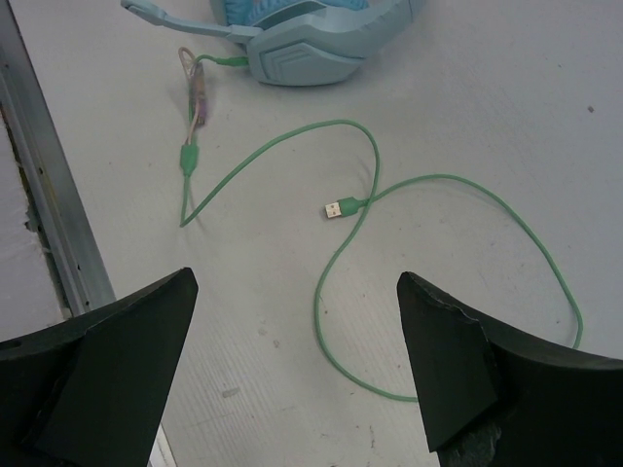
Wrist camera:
the surface at column 450, row 59 depth from viewpoint (millimetres)	388
the surface at column 188, row 416 vs the surface at column 146, row 86 farther	surface at column 146, row 86
camera depth of the surface at column 371, row 206 (millimetres)	343
the surface at column 466, row 173 distance from viewpoint (millimetres)	353
